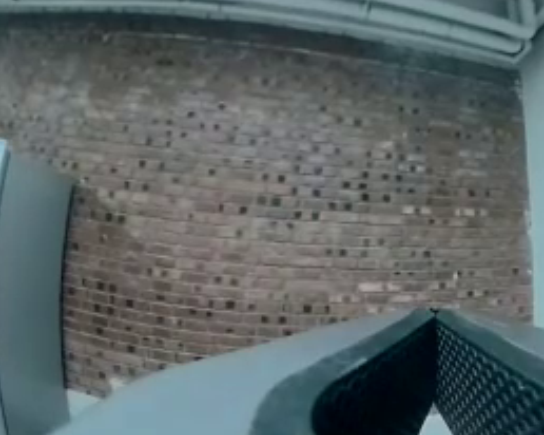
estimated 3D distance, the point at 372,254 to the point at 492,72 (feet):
4.6
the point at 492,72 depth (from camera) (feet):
5.0
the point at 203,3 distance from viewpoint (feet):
5.3
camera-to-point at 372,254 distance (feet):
5.2
